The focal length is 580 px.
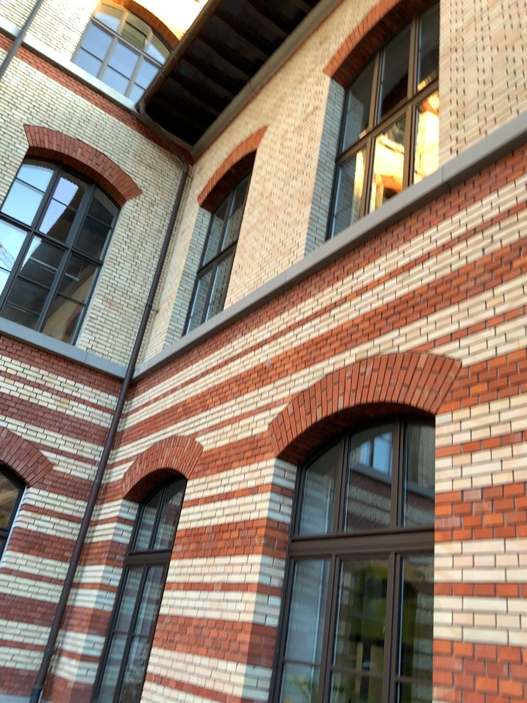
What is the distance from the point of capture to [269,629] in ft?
14.5

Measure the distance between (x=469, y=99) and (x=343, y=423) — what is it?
2727 mm

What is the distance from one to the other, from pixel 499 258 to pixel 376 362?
1.18 metres

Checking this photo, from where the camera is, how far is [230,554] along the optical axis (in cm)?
492

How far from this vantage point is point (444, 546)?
3.26 metres

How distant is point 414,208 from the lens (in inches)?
189

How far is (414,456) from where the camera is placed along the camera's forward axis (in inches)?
163

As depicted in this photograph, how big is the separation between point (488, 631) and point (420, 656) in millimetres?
952

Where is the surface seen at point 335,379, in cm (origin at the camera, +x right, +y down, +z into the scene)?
(60, 29, 480)

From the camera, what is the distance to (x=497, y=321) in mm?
3621

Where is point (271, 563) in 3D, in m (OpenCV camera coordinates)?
(0.07, 1.73, 4.62)

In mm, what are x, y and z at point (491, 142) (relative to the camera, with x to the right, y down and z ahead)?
(1648, -1450, 4199)

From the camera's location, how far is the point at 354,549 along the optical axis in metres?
4.13

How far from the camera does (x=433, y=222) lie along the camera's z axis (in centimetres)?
453

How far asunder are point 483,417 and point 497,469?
0.34m

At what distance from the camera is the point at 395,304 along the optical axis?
4.54 m
